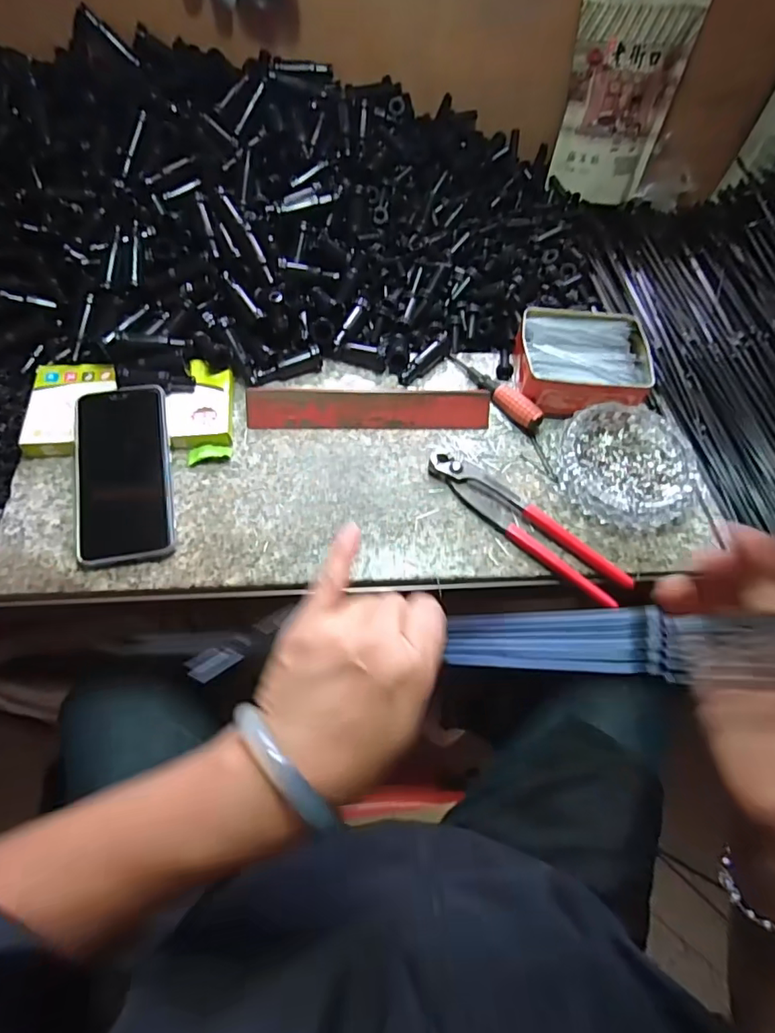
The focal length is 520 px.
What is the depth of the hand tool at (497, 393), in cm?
51.8
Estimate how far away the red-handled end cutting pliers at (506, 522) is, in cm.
45.1
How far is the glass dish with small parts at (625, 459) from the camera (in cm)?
47.7
